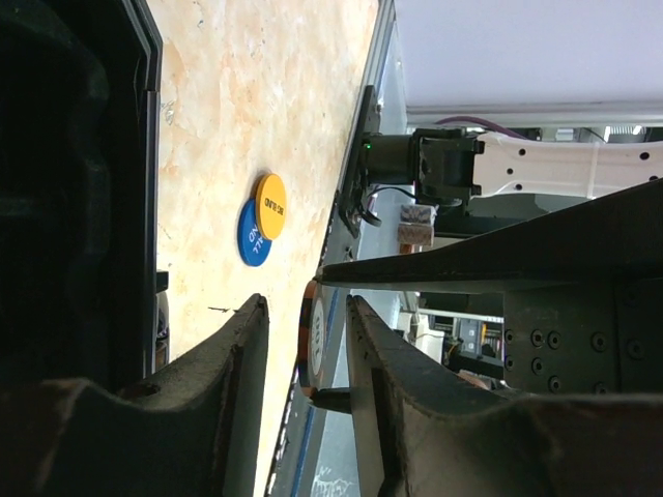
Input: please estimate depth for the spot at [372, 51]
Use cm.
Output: The spot at [372, 51] has a depth from the camera of 61.1 centimeters.
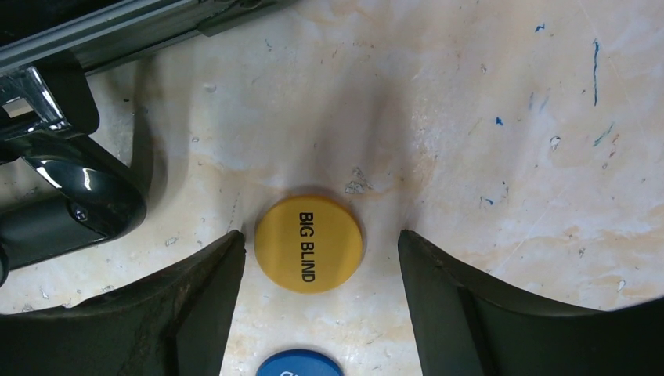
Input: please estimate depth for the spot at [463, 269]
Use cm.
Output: The spot at [463, 269] has a depth from the camera of 9.8 centimeters.
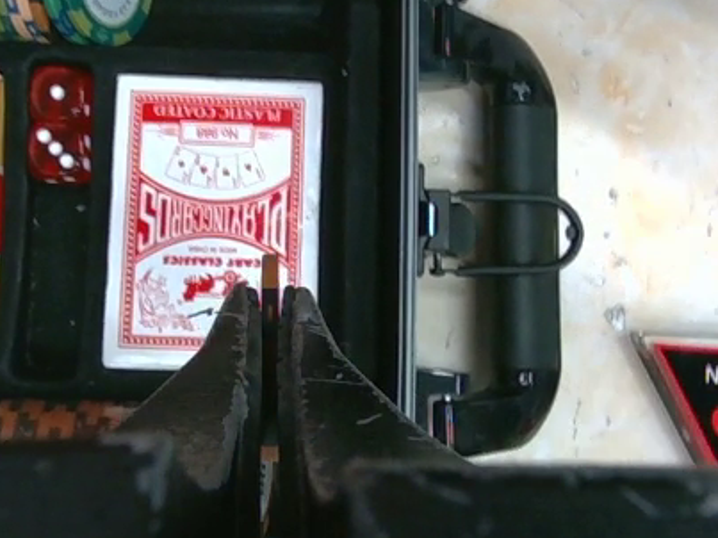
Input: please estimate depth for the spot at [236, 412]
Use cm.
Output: The spot at [236, 412] has a depth from the camera of 8.7 centimeters.
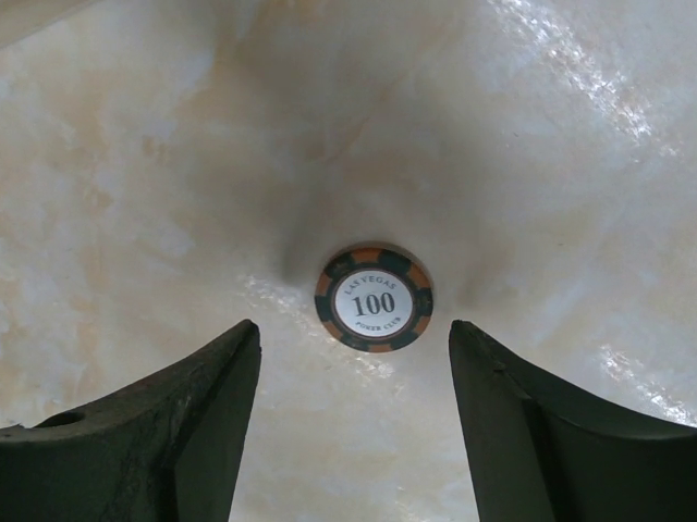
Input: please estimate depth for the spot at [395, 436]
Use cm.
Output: The spot at [395, 436] has a depth from the camera of 18.8 centimeters.
